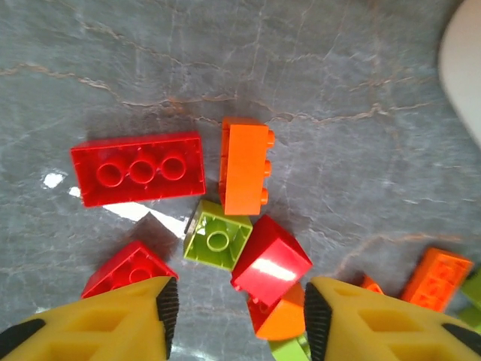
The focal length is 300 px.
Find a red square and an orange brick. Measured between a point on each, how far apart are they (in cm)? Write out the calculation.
Red square: at (273, 262), depth: about 17.1 cm
Orange brick: at (441, 272), depth: about 22.6 cm
Difference across the image: about 13.9 cm
Depth difference = 22.6 - 17.1 = 5.5 cm
Straight-line distance = sqrt(difference across the image^2 + depth difference^2) = sqrt(13.9^2 + 5.5^2) = 14.9 cm
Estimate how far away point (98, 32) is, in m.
0.148
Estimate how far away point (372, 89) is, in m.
0.181
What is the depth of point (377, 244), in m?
0.219
